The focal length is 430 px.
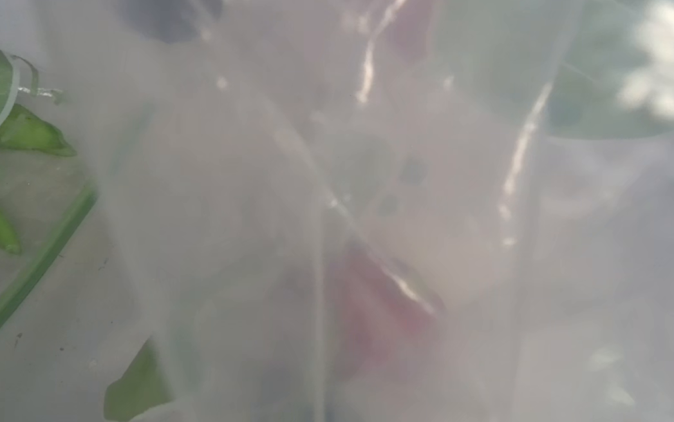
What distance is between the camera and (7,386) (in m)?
0.23

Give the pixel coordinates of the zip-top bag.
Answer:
[396,205]

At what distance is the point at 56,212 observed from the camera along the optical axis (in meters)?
0.28

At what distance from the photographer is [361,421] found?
97mm

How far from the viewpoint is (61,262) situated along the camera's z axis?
27.1 centimetres
